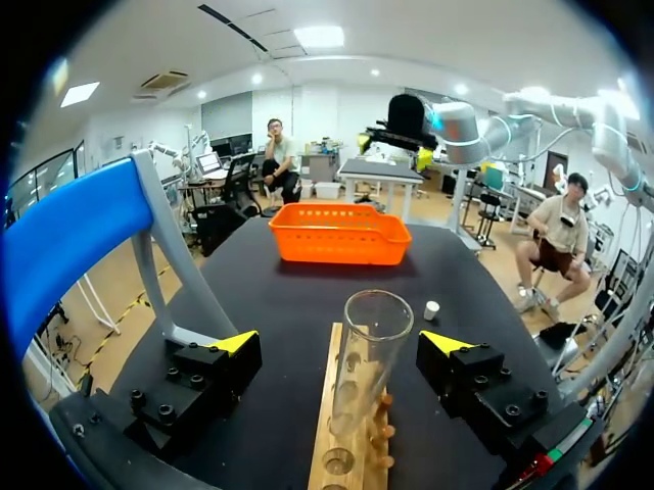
(1) In this photo, does the upright test tube at [373, 348] lie less than 0.14 meters from the point the shot was taken from? True or false?
Solution: true
(2) In this photo, does the spot at [265, 373] lie less than 0.5 meters from the point the shot was taken from? True or false?
Solution: true
(3) In this photo, does the spot at [368, 114] lie less than 2.7 meters from the point the shot was taken from? True or false?
Solution: false
(4) In this photo, does the spot at [510, 207] lie less than 8 meters from the point the shot was taken from? True or false?
Solution: true
(5) In this photo, does the spot at [285, 175] lie less than 5.6 meters from the point the shot was taken from? True or false?
Solution: true
